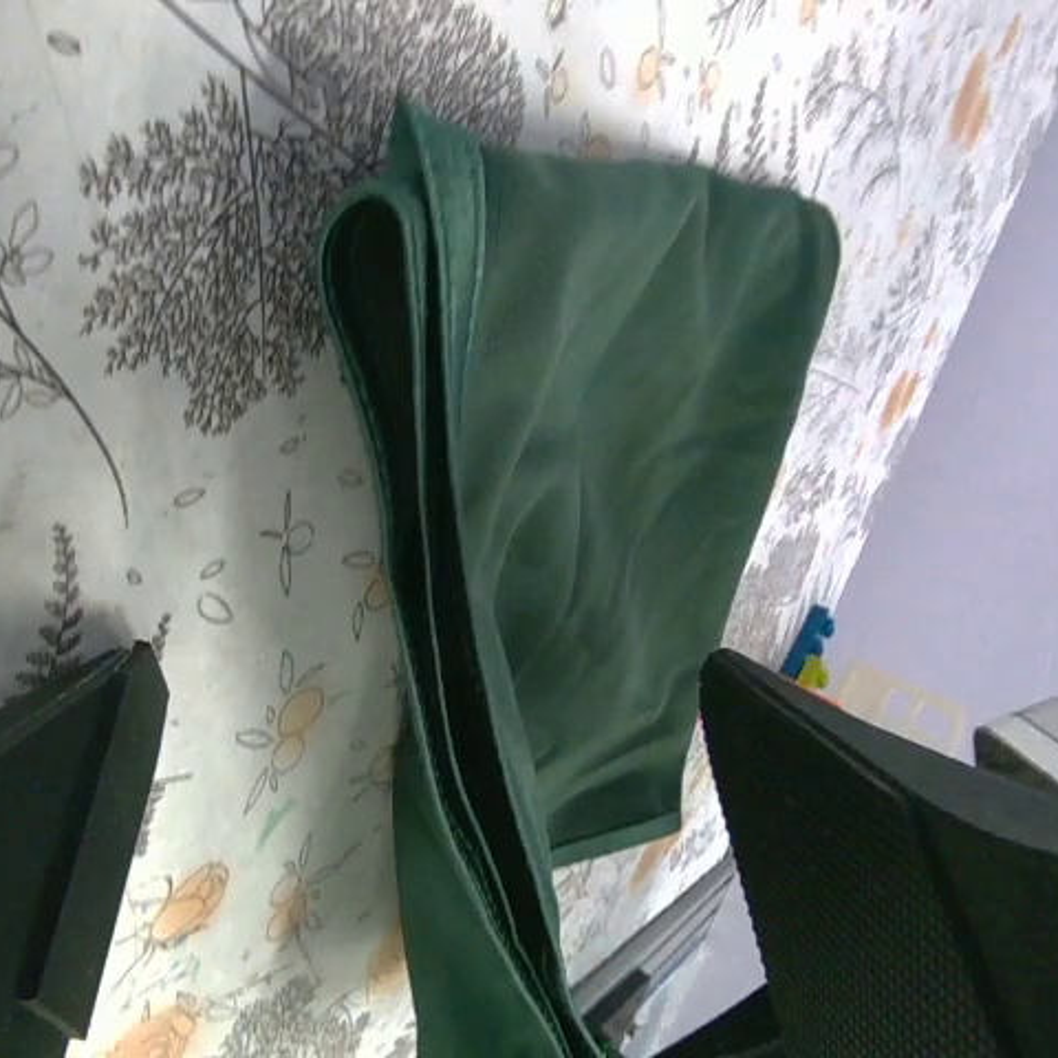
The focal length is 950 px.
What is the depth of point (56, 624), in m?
0.14
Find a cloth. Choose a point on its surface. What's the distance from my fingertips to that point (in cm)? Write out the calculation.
Where the fingertips would meet: pixel (422, 659), depth ≈ 14.9 cm
Cloth: pixel (578, 303), depth ≈ 19.2 cm
Ahead = object depth − fingertip depth = 19.2 − 14.9 = 4.3 cm
Right of the fingertips ≈ 3.1 cm
Down from the fingertips ≈ -6.6 cm
Total distance = √(ahead² + right² + down²) = √(4.3² + 3.1² + (-6.6)²) = 8.5 cm
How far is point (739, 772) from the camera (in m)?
0.13
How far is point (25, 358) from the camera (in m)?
0.12
